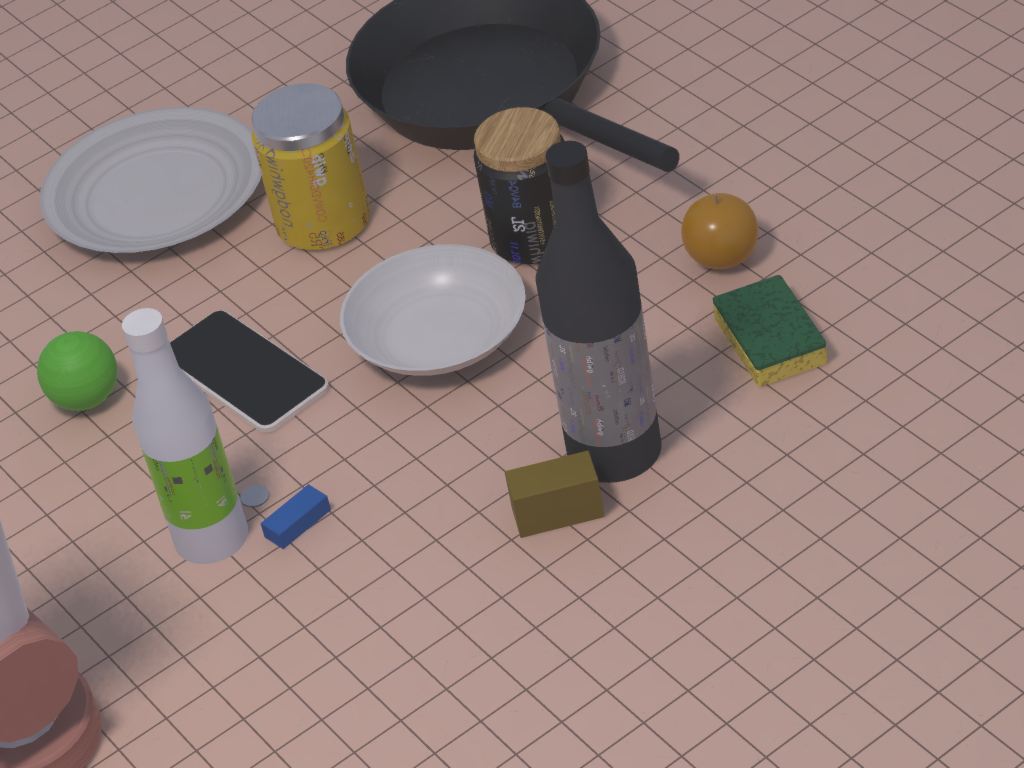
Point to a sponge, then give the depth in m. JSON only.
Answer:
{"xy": [770, 330], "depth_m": 2.105}

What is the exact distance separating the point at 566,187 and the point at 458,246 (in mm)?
366

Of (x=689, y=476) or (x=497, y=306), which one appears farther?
(x=497, y=306)

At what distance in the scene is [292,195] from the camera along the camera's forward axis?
2.253 meters

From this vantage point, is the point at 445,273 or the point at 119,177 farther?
the point at 119,177

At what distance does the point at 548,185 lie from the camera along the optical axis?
218.8 centimetres

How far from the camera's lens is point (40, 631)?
6.016 ft

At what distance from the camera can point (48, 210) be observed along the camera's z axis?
2364 mm

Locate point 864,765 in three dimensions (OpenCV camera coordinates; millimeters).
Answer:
(245, 266, 1807)

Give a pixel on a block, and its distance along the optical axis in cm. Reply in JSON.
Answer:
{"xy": [295, 516], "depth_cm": 203.8}

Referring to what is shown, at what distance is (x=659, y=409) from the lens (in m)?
2.094

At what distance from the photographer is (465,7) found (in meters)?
2.505

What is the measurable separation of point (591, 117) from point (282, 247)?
0.977 feet

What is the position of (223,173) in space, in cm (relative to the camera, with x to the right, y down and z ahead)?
(-26.6, -19.4, 239.3)

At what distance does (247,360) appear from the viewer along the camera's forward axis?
2.195 m

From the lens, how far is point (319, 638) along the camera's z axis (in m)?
1.966

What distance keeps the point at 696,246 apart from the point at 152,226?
0.513m

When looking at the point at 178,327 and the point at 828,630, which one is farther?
the point at 178,327

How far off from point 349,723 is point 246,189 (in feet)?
2.061
